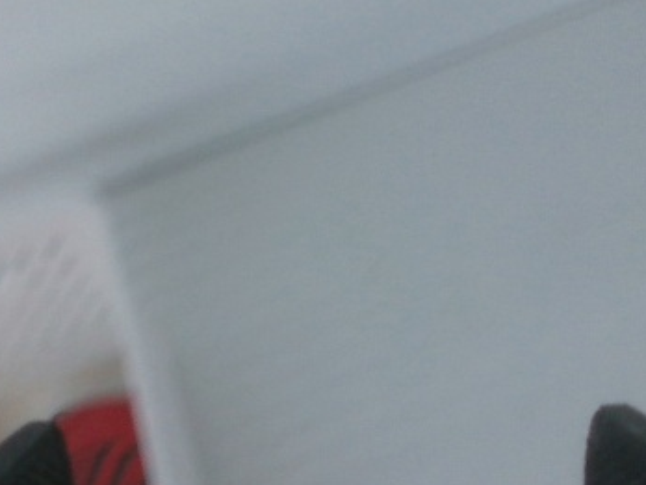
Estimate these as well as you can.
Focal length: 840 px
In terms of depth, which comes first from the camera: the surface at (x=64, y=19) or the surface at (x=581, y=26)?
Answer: The surface at (x=64, y=19).
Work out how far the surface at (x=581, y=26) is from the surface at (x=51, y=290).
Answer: 37.1 cm.
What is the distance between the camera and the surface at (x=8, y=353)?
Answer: 43.4 cm.
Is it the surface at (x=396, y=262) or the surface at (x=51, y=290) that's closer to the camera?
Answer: The surface at (x=51, y=290).
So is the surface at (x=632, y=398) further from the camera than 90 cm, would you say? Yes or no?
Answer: No.
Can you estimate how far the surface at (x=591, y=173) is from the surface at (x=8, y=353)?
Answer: 34.4 cm.
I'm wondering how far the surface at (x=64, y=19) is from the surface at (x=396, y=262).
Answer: 22.3 cm.
